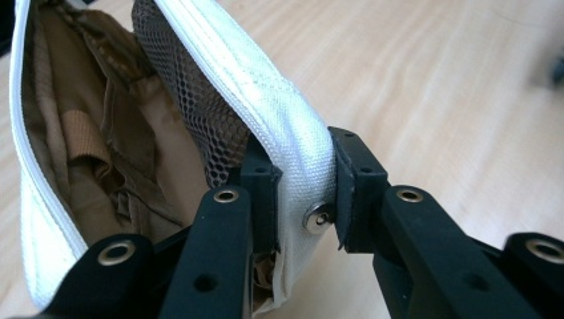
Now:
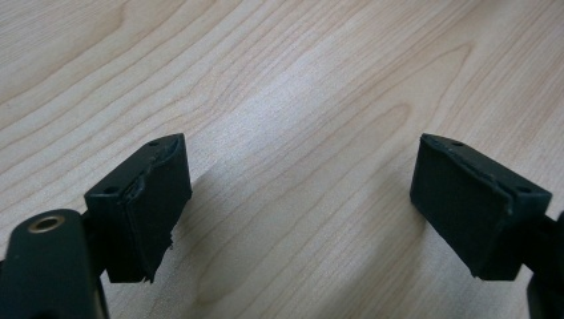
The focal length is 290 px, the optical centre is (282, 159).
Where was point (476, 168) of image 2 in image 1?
on the gripper
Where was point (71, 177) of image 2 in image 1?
out of view
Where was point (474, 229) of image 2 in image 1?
on the gripper
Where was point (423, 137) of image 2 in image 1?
on the gripper
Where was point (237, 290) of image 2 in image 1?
out of view
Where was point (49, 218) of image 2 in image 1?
on the gripper
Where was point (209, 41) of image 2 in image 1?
out of view
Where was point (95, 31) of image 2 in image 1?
out of view
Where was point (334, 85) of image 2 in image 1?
out of view
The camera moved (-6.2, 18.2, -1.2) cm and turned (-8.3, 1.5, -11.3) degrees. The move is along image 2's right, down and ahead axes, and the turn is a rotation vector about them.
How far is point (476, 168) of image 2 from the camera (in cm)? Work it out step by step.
Same point in image 1: it moves with the camera, so can't triangulate
Estimated depth ≈ 7.1 cm
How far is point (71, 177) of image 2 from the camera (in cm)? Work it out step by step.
Same point in image 1: out of view, so can't triangulate
Estimated depth ≈ 10.5 cm
